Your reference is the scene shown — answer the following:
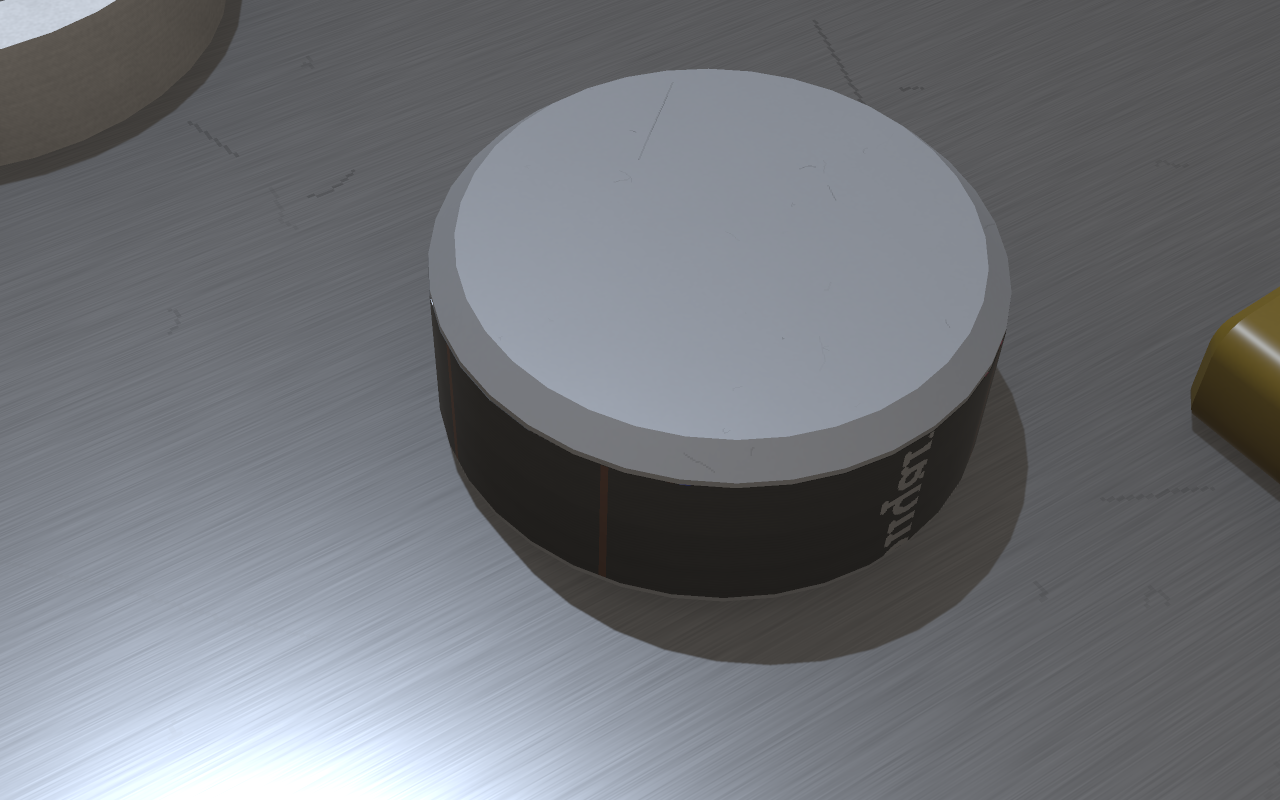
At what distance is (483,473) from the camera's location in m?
0.247

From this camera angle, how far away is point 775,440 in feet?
0.728

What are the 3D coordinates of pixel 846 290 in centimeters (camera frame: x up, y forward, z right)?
(1.5, 24.0, 2.9)

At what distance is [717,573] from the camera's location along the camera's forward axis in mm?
237

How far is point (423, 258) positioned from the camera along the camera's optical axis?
0.292 metres

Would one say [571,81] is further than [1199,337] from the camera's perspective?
Yes

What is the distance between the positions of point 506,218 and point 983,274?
6.9 centimetres

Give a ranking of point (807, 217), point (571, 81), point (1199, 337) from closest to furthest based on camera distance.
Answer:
point (807, 217) → point (1199, 337) → point (571, 81)

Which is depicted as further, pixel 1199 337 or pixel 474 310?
pixel 1199 337

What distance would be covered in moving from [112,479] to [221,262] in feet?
0.158

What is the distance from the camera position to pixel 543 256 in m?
0.243

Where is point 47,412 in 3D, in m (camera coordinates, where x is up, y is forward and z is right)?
(-0.002, 0.267, -0.093)

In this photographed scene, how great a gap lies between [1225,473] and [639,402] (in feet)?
0.329

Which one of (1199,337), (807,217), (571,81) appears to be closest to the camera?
(807,217)

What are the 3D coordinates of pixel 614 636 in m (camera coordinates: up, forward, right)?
(-0.034, 0.242, -0.004)

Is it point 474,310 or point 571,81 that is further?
point 571,81

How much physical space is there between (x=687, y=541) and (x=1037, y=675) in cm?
5.4

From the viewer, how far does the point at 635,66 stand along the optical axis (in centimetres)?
32.8

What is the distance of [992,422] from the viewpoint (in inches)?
10.67

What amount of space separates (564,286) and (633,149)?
3.1 cm

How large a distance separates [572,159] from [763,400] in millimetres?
54

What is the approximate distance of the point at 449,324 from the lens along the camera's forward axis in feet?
0.780

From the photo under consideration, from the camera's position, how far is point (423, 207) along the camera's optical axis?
0.300m
